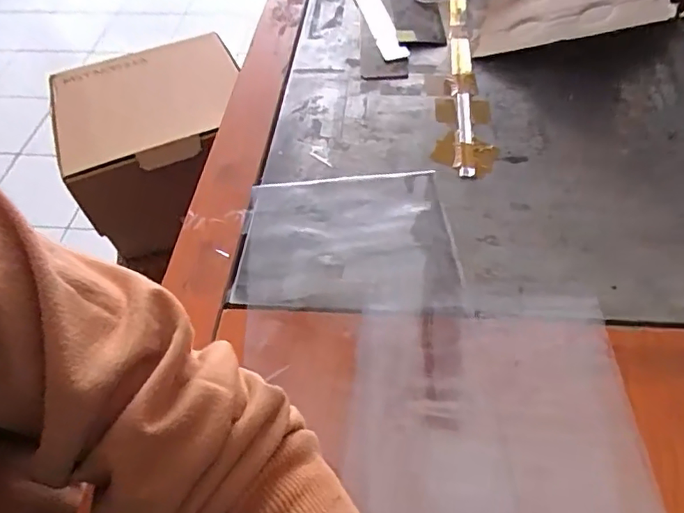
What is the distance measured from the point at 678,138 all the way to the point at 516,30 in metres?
0.18

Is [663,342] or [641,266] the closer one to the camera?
[663,342]

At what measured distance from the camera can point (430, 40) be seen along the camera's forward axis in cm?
52.6

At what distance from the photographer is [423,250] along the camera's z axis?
36.5 centimetres

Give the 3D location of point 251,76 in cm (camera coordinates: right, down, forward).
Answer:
(-9.4, -18.7, 53.4)

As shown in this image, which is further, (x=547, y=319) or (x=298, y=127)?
(x=298, y=127)

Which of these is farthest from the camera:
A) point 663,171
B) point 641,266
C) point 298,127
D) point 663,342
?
point 298,127

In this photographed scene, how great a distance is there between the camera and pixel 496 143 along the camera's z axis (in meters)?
0.43

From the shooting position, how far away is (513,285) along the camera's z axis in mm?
342

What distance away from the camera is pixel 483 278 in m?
0.35

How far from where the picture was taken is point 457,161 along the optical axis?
1.370ft

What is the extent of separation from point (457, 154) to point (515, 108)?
0.08m

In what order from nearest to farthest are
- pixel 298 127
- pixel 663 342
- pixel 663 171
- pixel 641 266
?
pixel 663 342, pixel 641 266, pixel 663 171, pixel 298 127

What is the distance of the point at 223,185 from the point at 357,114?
13.7 cm

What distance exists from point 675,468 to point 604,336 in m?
0.08

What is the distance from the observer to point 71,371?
0.18 metres

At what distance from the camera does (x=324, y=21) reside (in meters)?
0.57

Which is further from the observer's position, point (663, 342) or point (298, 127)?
point (298, 127)

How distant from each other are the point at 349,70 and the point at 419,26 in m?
0.10

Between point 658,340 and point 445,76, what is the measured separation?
0.994ft

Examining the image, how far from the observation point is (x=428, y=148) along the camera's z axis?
0.43 metres

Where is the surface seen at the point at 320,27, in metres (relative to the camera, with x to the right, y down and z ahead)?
(-0.023, -0.253, 0.566)

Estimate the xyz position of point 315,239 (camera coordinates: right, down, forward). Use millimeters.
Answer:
(-20, -13, 377)
